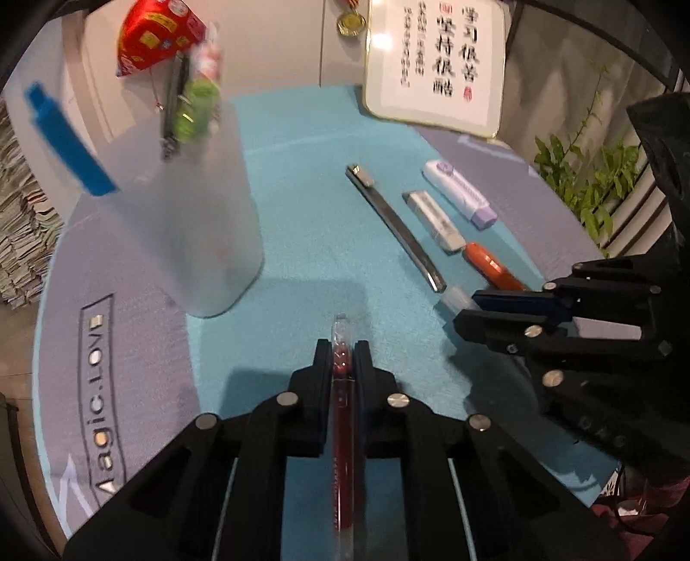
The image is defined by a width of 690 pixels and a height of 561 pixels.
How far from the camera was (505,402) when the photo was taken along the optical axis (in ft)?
0.40

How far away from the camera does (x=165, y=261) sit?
9.0cm

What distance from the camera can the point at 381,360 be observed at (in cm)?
13.2

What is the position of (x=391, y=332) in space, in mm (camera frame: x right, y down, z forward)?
(24, 27, 140)

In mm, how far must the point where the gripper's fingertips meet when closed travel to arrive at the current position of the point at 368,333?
16

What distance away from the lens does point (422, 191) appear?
19.1cm

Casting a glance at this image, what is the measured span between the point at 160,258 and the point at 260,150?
17.7 centimetres

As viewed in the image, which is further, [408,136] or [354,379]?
[408,136]

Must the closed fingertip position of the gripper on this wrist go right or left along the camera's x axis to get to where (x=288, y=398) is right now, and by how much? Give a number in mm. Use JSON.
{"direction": "left", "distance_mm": 18}

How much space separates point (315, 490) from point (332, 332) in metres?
0.08

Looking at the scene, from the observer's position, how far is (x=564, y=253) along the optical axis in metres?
0.19

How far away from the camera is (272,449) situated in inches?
2.19

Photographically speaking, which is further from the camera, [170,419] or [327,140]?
[327,140]

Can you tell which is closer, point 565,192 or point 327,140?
point 327,140

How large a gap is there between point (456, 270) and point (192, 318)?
0.553 ft

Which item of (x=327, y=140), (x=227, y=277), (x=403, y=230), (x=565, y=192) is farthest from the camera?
(x=565, y=192)

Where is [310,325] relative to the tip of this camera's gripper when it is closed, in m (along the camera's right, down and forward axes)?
(-0.019, -0.012, 0.009)

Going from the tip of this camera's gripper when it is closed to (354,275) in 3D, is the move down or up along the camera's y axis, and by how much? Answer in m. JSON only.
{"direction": "up", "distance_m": 0.039}

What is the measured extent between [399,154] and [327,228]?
124 mm

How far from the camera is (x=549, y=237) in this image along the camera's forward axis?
19.9 cm

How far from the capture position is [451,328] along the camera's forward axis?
144 mm

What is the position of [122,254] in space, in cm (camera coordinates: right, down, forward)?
(-17.4, -2.1, 15.0)

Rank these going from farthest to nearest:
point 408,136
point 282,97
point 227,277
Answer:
1. point 282,97
2. point 408,136
3. point 227,277

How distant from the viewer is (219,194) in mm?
92

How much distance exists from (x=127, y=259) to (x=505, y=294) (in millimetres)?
250

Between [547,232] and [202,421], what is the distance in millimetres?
292

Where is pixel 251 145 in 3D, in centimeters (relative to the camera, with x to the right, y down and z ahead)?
(-9.5, -13.6, 22.7)
